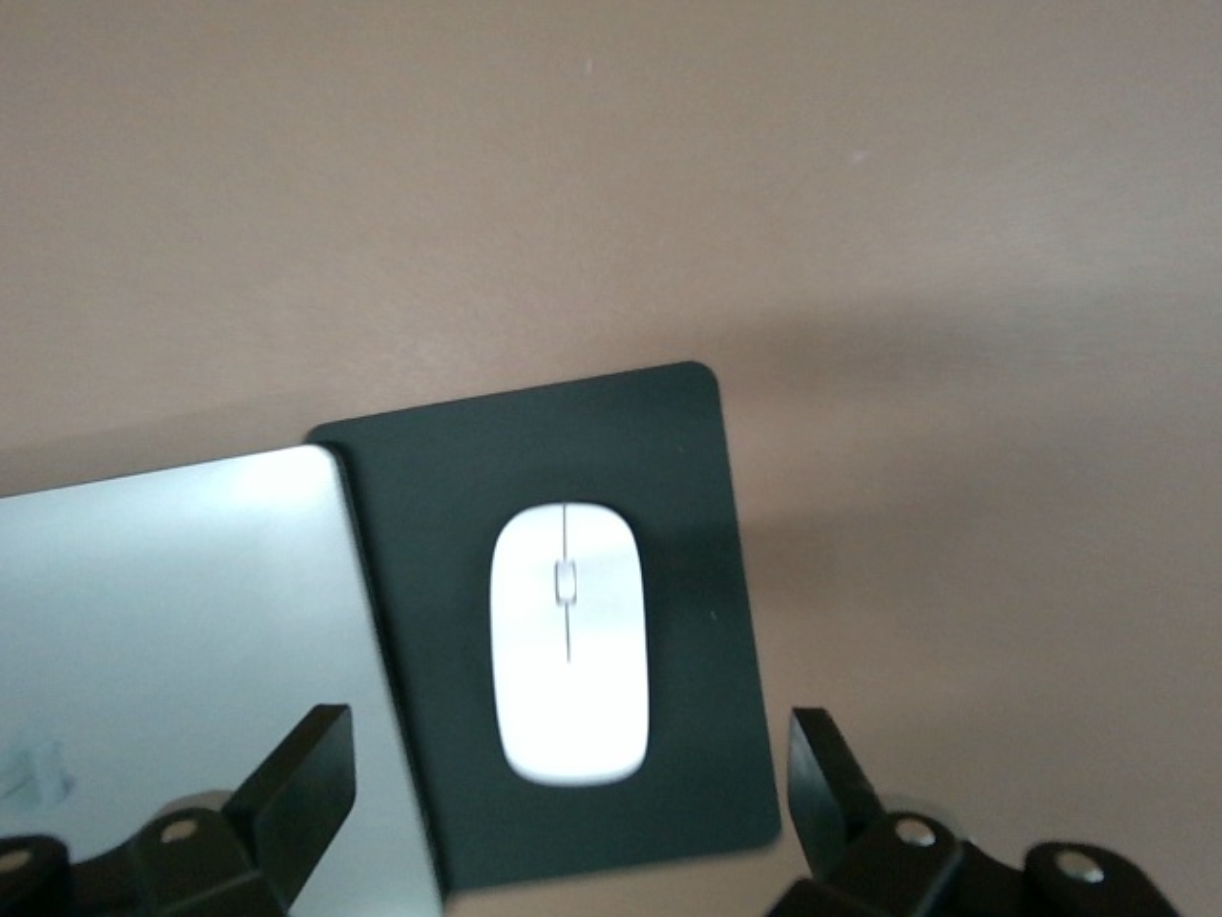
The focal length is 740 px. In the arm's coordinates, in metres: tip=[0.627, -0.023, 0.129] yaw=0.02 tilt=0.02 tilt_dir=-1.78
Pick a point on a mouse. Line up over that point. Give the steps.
Mouse: pixel (568, 642)
Where the gripper would land: (591, 600)
Offset right in the image ≈ -0.009 m
Offset up in the image ≈ -0.016 m
Image right, in the arm's axes = (cos(yaw), sin(yaw)) = (cos(0.02), sin(0.02)) = (1.000, 0.020)
Image up, in the arm's axes = (-sin(yaw), cos(yaw)) = (-0.020, 1.000)
Move = offset right · image right + offset up · image up = -0.009 · (1.000, 0.020) + (-0.016) · (-0.020, 1.000) = (-0.009, -0.016) m
New position = tip + move = (0.627, -0.023) + (-0.009, -0.016) = (0.618, -0.039) m
Distance to move = √((-0.009)² + (-0.016)²) = 0.018 m
Lined up before the move (within 0.02 m)? 0.018 < 0.02, so yes
